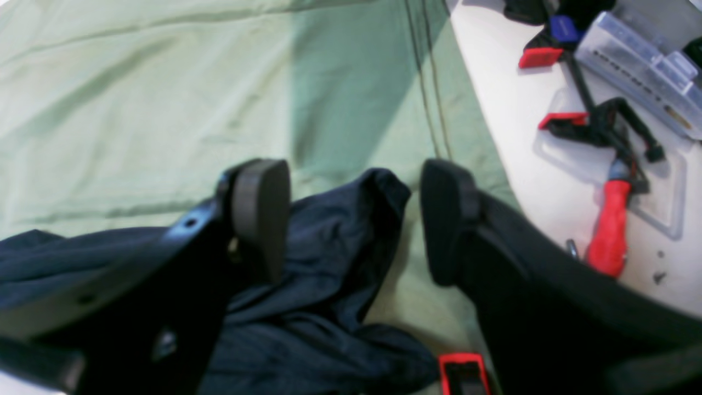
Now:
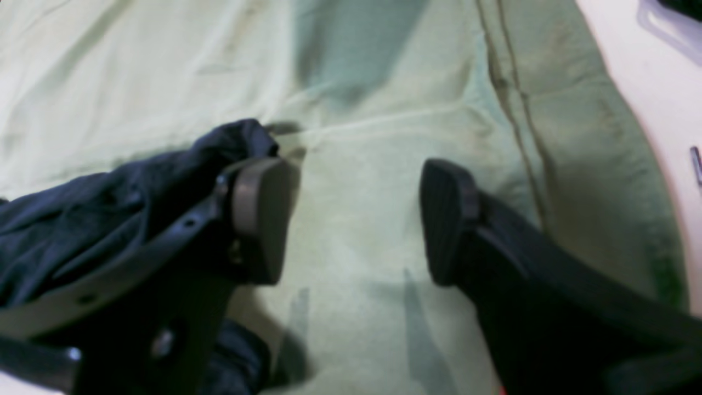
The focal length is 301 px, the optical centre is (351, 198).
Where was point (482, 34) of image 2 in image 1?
[433, 146]
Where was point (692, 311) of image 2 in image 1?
hidden
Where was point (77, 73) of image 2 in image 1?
[73, 121]
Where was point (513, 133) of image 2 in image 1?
hidden
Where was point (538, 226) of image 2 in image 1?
hidden
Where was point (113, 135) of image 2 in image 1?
[111, 186]
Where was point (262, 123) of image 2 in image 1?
hidden
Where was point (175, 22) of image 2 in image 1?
[182, 92]
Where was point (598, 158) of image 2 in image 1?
hidden
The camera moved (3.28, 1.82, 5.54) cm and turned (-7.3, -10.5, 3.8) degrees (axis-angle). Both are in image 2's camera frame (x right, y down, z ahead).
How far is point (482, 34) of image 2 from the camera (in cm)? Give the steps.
Match in image 1: (433, 146)
Lens distortion: small
Corrected for the turn = (433, 146) rotated by (7.3, 10.5, -3.8) degrees = (495, 92)
Parallax in y = 92 - 34 = 58 px
Pixels from centre = 92 - 198 = -106 px
Depth = (focal length * move down - pixels from centre * move ahead) / parallax = (301 * 1.82 - (-106) * 5.54) / 58 = (547.82 - (-587.24)) / 58 = 1135.06 / 58 = 19.6 cm
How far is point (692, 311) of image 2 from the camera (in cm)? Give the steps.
Match in image 1: hidden, so can't triangulate
Depth by eye: about 13.0 cm
